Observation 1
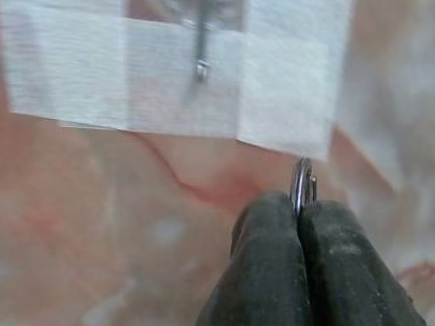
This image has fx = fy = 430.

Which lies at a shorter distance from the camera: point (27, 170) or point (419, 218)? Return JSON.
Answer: {"estimate": "point (27, 170)"}
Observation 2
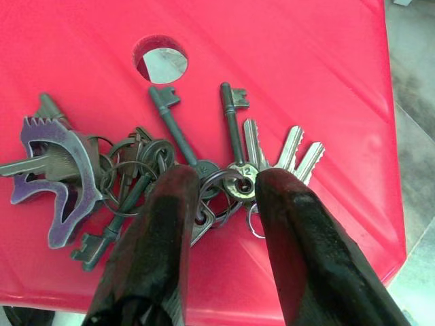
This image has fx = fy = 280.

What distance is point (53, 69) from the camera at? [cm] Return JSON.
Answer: {"estimate_cm": 15.2}
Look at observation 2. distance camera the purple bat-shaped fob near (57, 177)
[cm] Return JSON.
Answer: {"estimate_cm": 12.0}
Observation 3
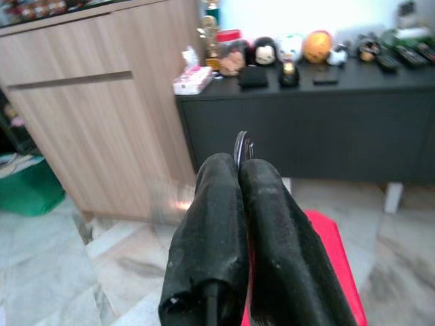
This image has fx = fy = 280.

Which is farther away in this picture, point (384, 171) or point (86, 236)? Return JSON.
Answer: {"estimate": "point (86, 236)"}
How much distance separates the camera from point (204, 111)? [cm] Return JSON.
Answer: {"estimate_cm": 99.0}
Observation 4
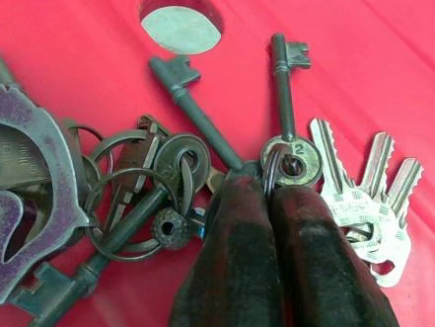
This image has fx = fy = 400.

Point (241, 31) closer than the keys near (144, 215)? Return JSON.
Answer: {"estimate": false}
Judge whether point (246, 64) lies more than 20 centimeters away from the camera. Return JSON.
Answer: {"estimate": false}
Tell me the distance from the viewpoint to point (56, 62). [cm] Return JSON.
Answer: {"estimate_cm": 13.1}
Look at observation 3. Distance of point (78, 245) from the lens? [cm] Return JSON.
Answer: {"estimate_cm": 124.3}
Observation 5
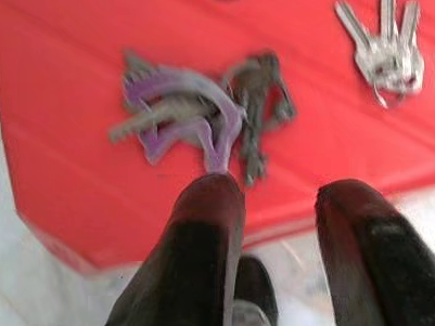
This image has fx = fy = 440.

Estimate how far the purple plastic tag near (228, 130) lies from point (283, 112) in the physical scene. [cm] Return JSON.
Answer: {"estimate_cm": 3.2}
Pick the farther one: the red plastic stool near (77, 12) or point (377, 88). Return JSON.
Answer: {"estimate": "red plastic stool near (77, 12)"}
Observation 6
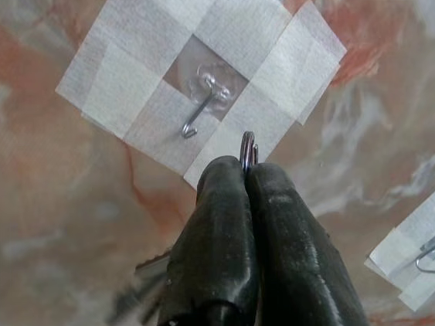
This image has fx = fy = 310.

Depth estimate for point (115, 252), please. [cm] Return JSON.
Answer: {"estimate_cm": 17.5}
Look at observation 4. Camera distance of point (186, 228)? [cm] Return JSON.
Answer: {"estimate_cm": 11.2}
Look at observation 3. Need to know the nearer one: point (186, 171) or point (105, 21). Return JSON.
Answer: {"estimate": "point (105, 21)"}
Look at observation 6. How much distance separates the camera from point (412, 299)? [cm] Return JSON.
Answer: {"estimate_cm": 27.1}
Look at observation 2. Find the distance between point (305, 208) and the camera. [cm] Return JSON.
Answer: {"estimate_cm": 6.9}
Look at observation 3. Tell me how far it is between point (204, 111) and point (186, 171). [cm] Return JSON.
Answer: {"estimate_cm": 26.4}
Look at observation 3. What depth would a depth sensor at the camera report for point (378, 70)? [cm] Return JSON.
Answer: {"estimate_cm": 88.9}
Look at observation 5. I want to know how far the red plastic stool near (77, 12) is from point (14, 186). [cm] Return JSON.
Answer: {"estimate_cm": 10.0}
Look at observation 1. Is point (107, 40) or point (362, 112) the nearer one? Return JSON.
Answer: {"estimate": "point (107, 40)"}
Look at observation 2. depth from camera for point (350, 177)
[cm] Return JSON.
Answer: {"estimate_cm": 13.4}
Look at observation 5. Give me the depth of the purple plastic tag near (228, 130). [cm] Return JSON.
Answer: {"estimate_cm": 20.8}
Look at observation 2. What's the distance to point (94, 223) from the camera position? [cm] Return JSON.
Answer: {"estimate_cm": 12.6}
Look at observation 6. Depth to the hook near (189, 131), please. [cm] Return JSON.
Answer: {"estimate_cm": 15.4}
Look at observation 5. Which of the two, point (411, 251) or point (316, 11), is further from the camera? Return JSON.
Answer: {"estimate": "point (316, 11)"}
